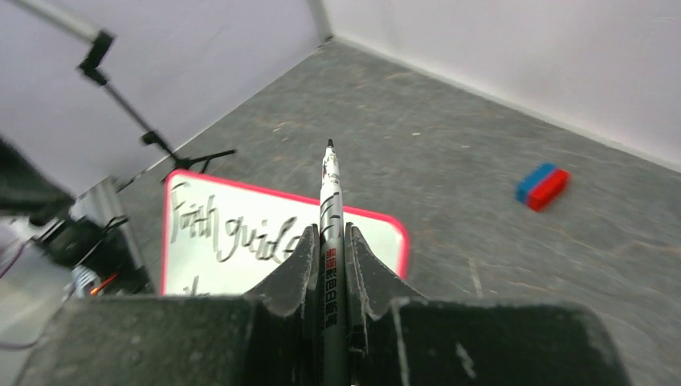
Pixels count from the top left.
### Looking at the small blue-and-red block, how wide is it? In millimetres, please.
About 47 millimeters across.

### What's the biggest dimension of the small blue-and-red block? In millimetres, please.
72 millimeters, roughly.

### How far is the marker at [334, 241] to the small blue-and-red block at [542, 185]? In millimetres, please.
Roughly 476 millimeters.

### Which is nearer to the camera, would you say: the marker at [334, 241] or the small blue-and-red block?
The marker, it seems.

